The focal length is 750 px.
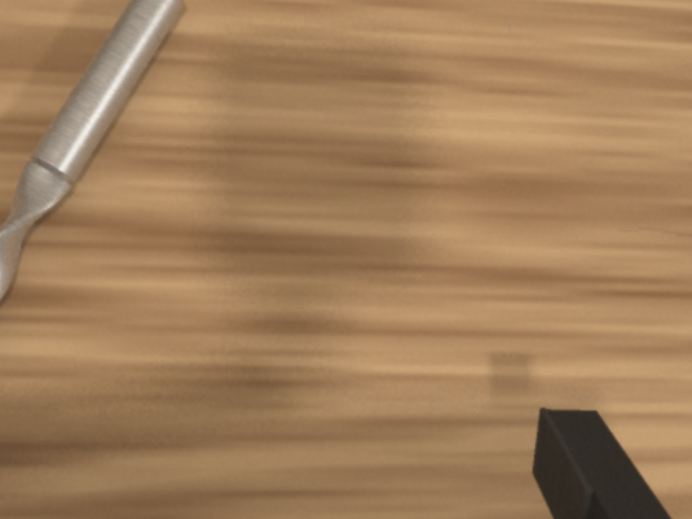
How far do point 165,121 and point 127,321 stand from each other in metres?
0.035

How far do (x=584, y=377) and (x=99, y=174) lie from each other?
0.297 ft

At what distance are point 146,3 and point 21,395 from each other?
0.067 metres

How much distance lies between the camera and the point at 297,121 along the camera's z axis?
5.24 inches

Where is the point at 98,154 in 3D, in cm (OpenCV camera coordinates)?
(-4.2, -1.8, 12.6)

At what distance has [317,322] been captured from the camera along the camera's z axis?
0.418 ft

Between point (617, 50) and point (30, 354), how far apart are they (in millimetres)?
119

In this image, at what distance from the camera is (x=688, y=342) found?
0.137m

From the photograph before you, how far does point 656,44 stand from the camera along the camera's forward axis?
147 mm

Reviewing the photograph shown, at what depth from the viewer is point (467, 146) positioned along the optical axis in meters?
0.137

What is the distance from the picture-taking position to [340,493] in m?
0.123

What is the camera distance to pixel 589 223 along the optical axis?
138 millimetres

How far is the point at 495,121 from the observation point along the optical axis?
139mm

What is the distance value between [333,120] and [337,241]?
22 mm

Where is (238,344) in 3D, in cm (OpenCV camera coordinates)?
(-1.8, 1.4, 12.5)

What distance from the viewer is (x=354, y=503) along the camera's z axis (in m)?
0.123

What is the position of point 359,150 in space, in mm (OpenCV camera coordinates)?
(2, -19, 134)
